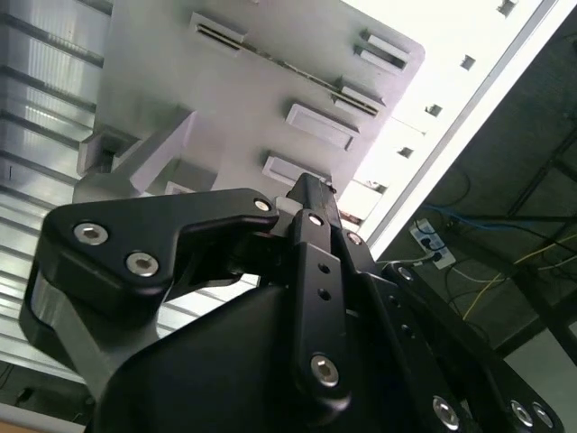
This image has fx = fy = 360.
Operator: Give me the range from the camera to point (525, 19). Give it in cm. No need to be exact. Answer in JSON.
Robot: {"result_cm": 25}
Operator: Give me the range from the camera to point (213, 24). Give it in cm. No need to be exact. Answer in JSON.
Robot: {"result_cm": 23}
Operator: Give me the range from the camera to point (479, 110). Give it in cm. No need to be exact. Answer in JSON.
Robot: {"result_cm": 28}
